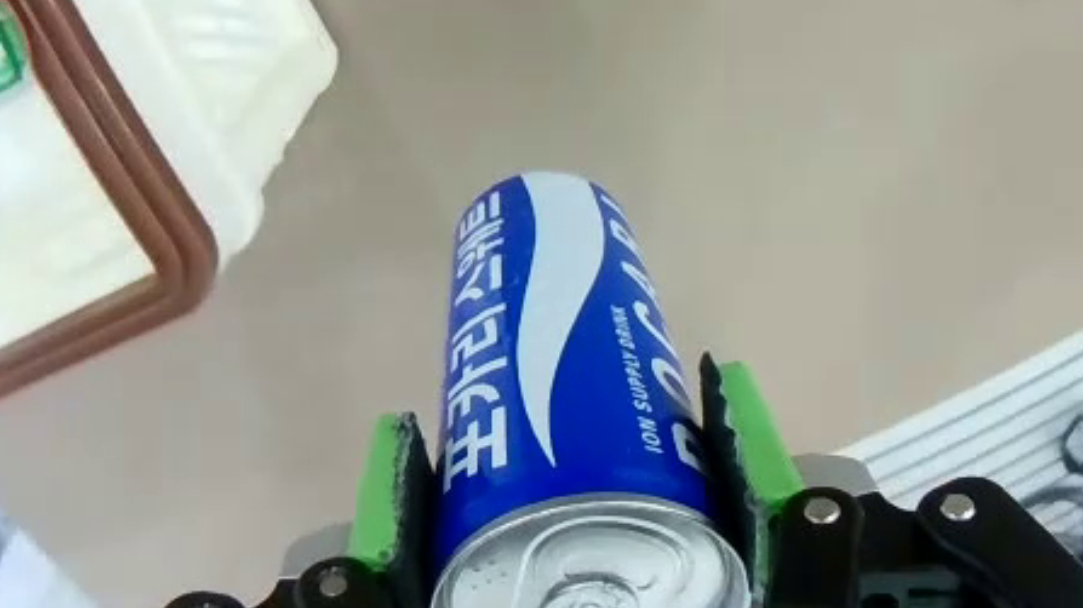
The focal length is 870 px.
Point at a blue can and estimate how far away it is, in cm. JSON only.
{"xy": [568, 422], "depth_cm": 12.4}
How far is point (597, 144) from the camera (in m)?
0.417
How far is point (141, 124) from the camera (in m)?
0.200
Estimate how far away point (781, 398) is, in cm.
48.5
